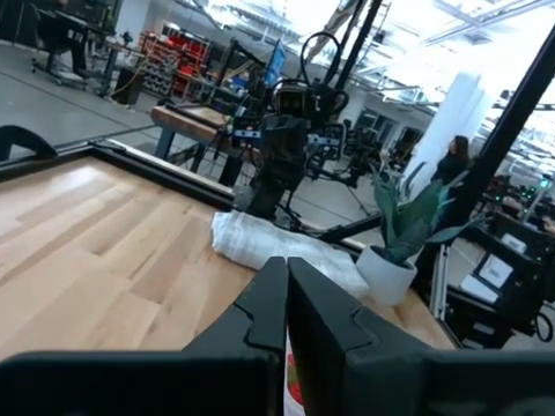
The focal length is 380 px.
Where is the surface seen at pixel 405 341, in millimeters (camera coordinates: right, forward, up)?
(21, 61, -22)

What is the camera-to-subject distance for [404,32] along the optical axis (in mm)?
4552

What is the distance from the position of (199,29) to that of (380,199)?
4590 mm

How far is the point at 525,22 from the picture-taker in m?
4.14

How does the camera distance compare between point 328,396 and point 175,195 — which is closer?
point 328,396

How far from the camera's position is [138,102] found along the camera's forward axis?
494.8 cm

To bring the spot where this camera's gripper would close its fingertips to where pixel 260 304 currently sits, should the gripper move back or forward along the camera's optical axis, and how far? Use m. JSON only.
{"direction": "back", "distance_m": 0.036}

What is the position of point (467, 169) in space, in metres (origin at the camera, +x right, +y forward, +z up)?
(0.368, 0.744, 0.075)

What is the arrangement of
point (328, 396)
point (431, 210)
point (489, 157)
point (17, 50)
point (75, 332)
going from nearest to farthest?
point (328, 396) → point (75, 332) → point (431, 210) → point (489, 157) → point (17, 50)

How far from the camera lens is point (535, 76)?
2.273 feet

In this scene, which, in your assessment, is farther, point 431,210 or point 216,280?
point 431,210

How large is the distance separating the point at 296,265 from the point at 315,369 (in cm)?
3.1

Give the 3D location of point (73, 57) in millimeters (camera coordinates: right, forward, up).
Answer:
(-2612, 4640, 1931)

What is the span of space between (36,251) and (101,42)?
509.2 cm

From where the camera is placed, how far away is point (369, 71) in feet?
15.25

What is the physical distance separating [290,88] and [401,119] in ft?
13.34

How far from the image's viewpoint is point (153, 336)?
0.35 m

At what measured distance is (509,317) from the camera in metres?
0.82

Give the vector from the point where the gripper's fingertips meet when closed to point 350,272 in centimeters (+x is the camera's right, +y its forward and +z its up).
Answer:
(11.8, 52.9, -8.8)

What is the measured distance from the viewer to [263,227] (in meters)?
0.68

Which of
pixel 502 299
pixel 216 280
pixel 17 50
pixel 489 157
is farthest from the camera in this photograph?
pixel 17 50

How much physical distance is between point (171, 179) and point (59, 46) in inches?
195.81

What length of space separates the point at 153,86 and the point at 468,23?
12.626ft

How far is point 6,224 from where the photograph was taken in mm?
413

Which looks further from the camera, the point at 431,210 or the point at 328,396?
the point at 431,210

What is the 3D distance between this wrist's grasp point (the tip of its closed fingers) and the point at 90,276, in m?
0.36

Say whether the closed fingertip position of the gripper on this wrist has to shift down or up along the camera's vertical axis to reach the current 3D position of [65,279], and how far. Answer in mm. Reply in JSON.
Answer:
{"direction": "down", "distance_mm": 53}
